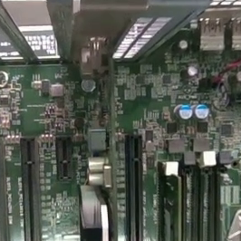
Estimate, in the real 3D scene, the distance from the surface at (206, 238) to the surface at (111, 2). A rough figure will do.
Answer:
My estimate is 17 cm.
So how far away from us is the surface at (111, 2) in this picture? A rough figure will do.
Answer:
Approximately 10 cm.
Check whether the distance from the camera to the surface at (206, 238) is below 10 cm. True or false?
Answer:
False
